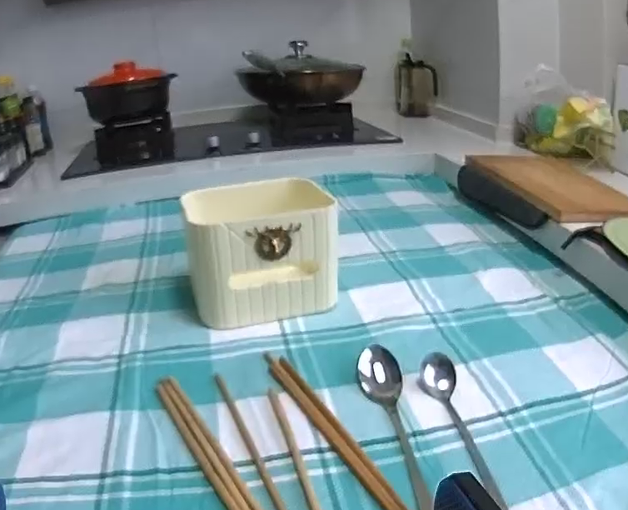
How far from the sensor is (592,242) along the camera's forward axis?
2.049 feet

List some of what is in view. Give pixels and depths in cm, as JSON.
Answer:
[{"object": "chopsticks", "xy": [301, 471], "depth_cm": 36.1}, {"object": "cloth", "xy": [72, 412], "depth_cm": 41.9}, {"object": "cream box", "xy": [260, 249], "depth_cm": 52.7}]

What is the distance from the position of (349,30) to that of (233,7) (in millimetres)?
351

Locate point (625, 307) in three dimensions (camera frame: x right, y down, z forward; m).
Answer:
(0.397, 0.049, 0.561)

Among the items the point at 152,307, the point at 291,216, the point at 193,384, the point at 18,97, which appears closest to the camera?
the point at 193,384

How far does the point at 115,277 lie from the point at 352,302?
33.1 cm

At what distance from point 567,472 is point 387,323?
26.1cm

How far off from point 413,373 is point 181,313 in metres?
0.28

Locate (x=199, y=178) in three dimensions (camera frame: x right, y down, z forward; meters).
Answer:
(-0.215, -0.149, 0.966)

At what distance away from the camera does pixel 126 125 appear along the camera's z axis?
3.721 feet

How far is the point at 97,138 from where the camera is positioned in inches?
43.41

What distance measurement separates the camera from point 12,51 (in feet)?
4.03

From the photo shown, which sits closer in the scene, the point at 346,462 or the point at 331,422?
the point at 346,462

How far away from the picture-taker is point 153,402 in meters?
0.44

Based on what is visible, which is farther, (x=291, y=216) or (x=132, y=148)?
(x=132, y=148)

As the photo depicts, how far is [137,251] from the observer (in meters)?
0.76

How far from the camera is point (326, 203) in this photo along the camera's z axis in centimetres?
58.6

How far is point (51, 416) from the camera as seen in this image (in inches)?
16.22
